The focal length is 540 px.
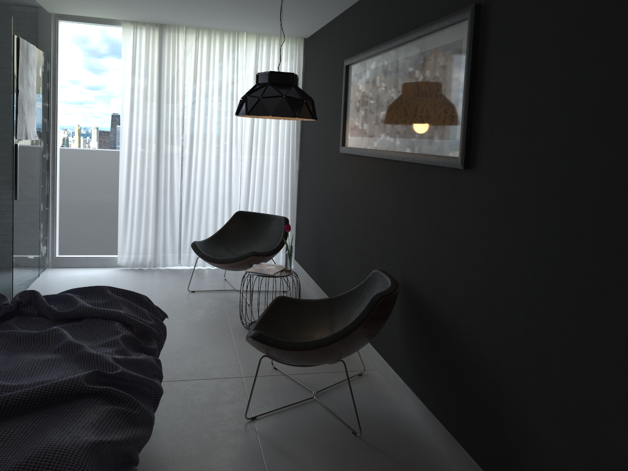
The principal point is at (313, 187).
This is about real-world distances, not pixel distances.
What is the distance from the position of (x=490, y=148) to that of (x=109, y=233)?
14.6 feet

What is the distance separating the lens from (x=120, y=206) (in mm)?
5500

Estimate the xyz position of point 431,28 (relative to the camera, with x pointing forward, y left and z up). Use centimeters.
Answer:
(275, -60, 81)

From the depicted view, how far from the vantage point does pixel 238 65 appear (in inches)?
222

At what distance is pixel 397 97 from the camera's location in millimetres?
3252

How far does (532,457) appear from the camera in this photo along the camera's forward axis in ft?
6.39

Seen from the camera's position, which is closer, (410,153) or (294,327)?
(410,153)

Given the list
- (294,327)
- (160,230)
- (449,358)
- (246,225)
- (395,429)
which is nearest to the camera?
(449,358)

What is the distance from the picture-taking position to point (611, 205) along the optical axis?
1630 millimetres

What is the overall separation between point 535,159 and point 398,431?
156 cm

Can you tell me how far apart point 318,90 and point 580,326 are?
12.4ft

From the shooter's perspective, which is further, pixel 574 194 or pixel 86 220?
pixel 86 220

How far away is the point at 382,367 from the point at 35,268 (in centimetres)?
341

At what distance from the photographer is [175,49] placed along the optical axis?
17.9 feet

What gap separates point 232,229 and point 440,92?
3.04m

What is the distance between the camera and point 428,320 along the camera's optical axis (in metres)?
2.78

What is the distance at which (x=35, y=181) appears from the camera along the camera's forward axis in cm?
486

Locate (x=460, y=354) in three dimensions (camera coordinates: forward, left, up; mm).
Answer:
(2457, -666, -757)

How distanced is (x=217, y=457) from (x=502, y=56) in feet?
6.96

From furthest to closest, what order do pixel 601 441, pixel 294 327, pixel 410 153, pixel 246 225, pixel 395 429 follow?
pixel 246 225, pixel 294 327, pixel 410 153, pixel 395 429, pixel 601 441

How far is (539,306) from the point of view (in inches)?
76.2

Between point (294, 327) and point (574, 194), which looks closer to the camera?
point (574, 194)

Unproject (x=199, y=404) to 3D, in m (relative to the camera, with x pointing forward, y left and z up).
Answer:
(2.87, 0.61, -1.15)
